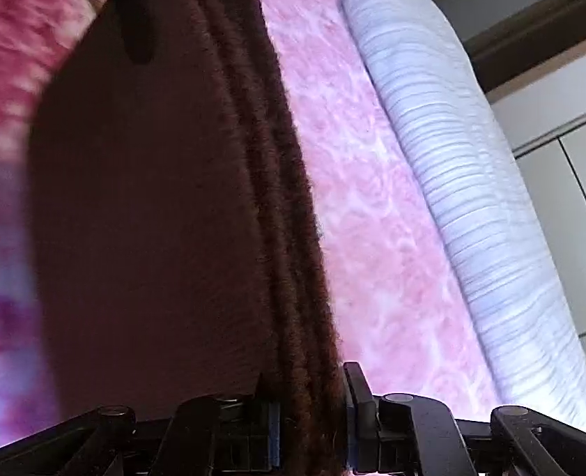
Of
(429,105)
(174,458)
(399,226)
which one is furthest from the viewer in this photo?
(429,105)

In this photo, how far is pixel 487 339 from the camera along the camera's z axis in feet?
2.424

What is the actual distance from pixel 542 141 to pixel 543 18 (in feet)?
3.805

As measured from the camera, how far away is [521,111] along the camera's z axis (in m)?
2.023

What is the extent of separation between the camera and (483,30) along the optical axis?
2.786m

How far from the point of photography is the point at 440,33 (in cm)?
102.0

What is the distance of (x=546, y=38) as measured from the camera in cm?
259.8

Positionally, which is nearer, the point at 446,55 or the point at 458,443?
the point at 458,443

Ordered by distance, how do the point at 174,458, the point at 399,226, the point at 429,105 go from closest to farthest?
the point at 174,458 < the point at 399,226 < the point at 429,105

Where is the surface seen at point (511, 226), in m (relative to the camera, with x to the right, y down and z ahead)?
(0.370, -0.022, 0.831)

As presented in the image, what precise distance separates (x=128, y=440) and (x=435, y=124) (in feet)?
2.661

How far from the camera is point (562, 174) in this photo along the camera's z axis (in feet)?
6.305

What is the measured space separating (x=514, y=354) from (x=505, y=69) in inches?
97.46

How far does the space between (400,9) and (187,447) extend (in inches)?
40.68

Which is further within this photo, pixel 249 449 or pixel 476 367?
pixel 476 367

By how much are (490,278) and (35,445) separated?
0.780 metres

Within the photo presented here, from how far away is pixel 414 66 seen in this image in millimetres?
871

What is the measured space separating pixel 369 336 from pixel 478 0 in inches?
111.37

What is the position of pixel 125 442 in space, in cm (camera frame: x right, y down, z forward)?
(-2.9, 3.4, 8.1)

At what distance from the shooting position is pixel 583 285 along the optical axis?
182.7 cm

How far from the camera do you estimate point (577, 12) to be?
2.471m

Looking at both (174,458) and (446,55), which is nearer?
(174,458)

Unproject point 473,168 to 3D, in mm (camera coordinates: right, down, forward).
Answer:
(296, -116, 819)
